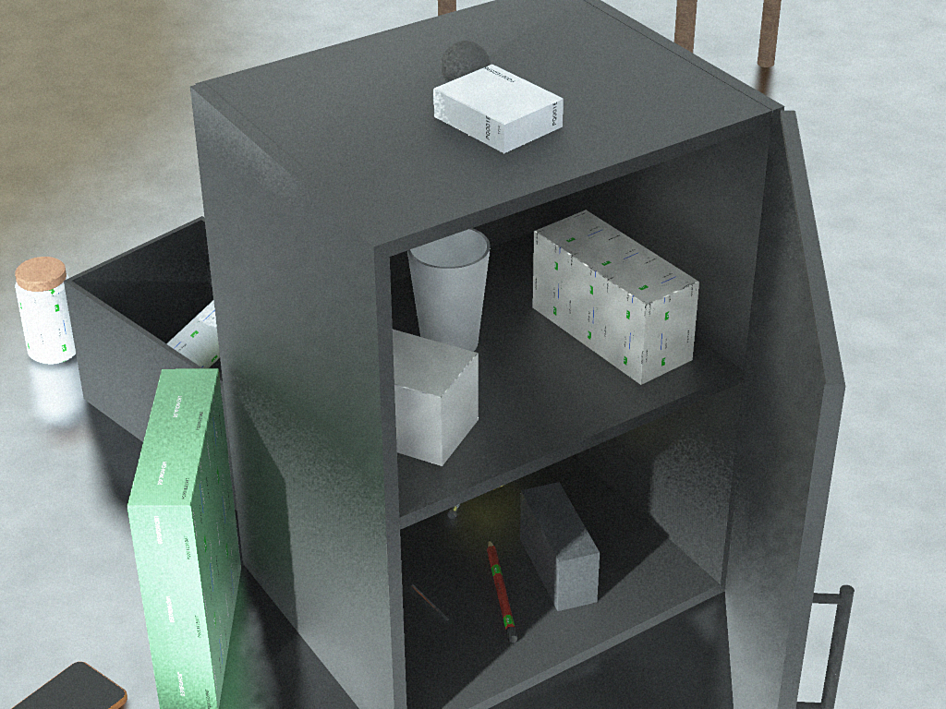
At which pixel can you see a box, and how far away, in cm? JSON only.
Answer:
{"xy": [498, 108], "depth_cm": 139.6}

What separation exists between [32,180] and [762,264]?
1317 millimetres

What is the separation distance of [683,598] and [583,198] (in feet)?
1.388

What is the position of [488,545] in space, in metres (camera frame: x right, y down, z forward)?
(0.016, 0.202, 1.812)

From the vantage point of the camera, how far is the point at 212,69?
2.771 m

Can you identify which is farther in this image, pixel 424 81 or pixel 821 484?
pixel 424 81

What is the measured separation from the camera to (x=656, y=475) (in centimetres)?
180.9

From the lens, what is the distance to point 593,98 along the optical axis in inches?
57.88

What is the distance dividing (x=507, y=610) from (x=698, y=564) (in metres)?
0.216

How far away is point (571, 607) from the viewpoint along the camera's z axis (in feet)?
5.720

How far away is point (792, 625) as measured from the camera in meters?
1.266

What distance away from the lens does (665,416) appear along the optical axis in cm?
175.5

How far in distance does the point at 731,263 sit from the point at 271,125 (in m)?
0.443

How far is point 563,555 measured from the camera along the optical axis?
170.8 cm

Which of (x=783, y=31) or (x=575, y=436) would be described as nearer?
(x=575, y=436)

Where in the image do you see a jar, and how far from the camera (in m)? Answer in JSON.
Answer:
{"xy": [44, 309], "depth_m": 2.060}

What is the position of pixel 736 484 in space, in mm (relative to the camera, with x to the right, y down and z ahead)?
(262, 129, 1697)

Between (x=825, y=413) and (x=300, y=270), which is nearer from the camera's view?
(x=825, y=413)

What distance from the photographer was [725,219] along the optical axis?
155.7 centimetres
